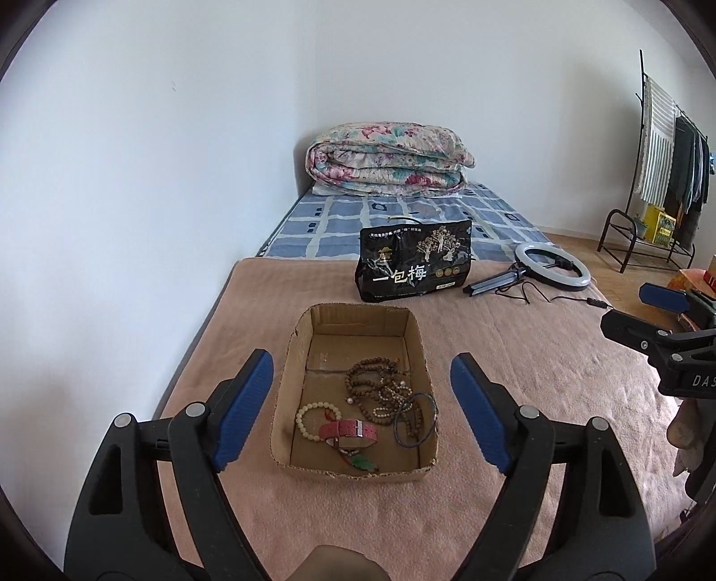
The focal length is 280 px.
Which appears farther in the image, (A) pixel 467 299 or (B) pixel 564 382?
(A) pixel 467 299

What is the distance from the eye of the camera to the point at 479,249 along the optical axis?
76.7 cm

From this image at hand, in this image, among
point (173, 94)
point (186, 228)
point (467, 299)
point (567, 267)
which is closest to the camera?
point (173, 94)

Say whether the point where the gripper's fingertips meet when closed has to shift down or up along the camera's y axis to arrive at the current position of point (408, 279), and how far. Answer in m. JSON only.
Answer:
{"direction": "up", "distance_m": 0.038}

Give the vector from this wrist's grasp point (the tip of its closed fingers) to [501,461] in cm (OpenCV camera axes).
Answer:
(4.4, 2.1, -6.7)

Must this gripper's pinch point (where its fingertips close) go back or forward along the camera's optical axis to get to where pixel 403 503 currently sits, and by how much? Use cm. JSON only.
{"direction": "forward", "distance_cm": 10.1}

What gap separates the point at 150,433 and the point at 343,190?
1.180m

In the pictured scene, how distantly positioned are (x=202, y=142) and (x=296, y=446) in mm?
540

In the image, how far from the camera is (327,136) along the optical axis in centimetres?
102.6

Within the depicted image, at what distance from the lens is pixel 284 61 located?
759 mm

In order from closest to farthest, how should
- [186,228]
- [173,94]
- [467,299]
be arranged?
[173,94] < [186,228] < [467,299]

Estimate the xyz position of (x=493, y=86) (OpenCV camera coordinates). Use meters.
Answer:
(0.817, -1.187, 1.220)

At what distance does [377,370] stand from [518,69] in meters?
1.898

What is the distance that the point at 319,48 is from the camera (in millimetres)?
1155

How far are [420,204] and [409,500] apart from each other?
1.047 meters

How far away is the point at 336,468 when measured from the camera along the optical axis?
0.870ft

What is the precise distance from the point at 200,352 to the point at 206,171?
34.7 cm

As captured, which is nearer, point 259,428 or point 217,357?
point 259,428

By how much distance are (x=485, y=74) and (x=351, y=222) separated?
52.86 inches

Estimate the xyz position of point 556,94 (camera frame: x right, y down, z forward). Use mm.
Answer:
(1317, -1245, 1157)

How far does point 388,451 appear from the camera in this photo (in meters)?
0.286

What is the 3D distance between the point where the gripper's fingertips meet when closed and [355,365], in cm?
27.3

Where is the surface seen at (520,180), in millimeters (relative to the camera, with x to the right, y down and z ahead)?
(1079, -679, 1539)

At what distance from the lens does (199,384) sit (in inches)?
13.91

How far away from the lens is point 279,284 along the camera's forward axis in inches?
22.81

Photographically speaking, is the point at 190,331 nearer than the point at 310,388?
No

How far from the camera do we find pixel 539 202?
1.604 meters
